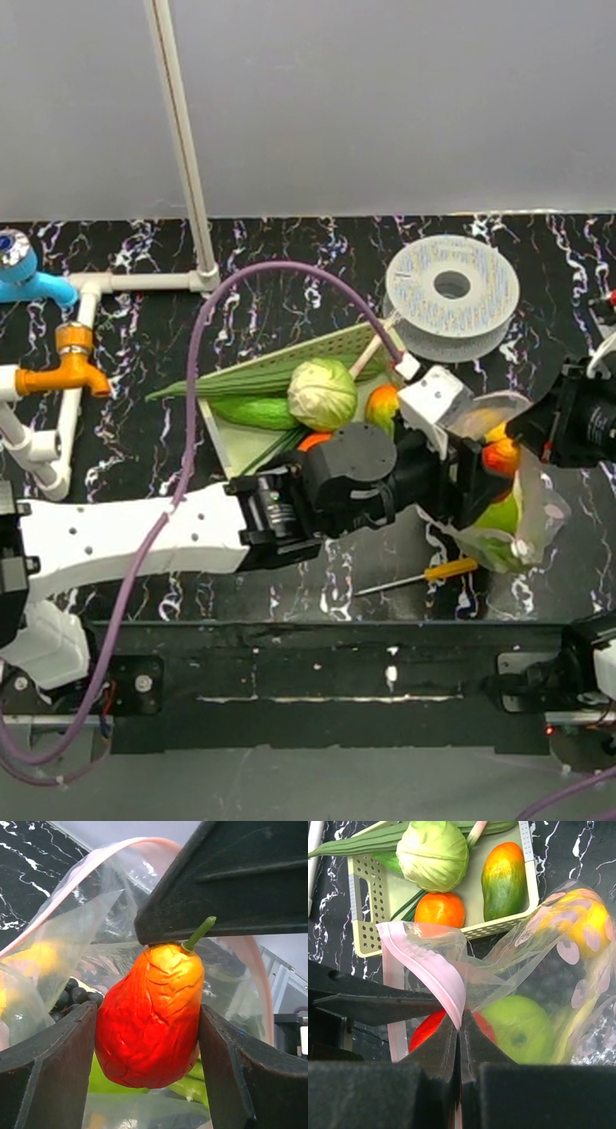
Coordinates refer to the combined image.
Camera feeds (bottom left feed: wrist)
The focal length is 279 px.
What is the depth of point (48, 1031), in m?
0.101
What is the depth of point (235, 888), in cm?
10.7
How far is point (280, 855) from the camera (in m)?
0.098
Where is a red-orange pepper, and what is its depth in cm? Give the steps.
Position in the image: (153, 981)
Opposite edges: (141, 1087), (159, 945)
Span in pixels = √((159 − 141)² + (1087 − 945)²) = 143 px
True span ≈ 6.7 cm
Depth = focal length × true span ÷ span in pixels = 279 × 6.7 ÷ 143 = 13.1 cm
